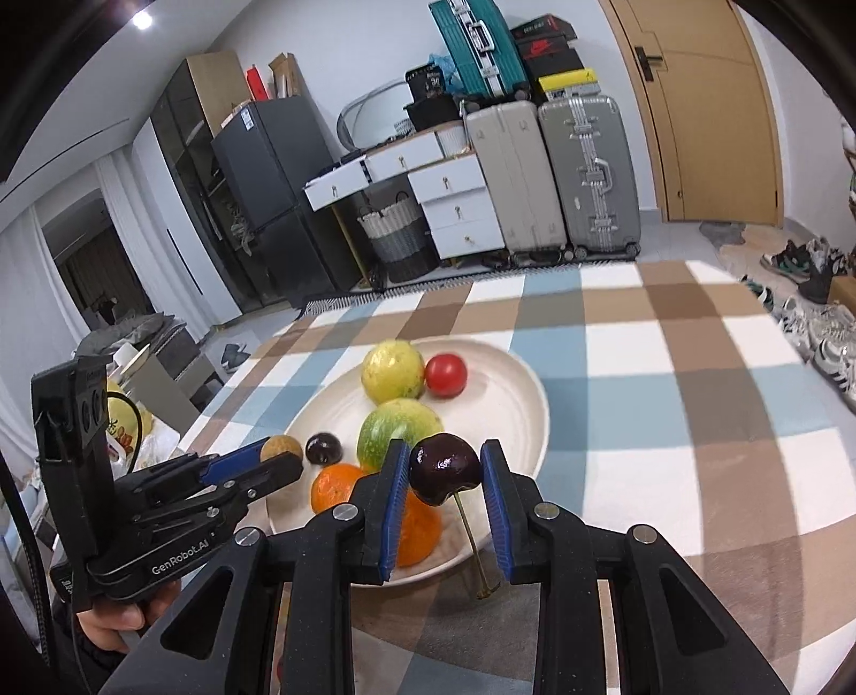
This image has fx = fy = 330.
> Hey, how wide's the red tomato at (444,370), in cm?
3.3
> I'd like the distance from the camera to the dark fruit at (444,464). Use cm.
12.0
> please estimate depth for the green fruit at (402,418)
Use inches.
7.5
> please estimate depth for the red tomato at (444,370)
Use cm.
25.4
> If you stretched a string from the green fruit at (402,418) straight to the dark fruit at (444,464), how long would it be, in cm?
7.5
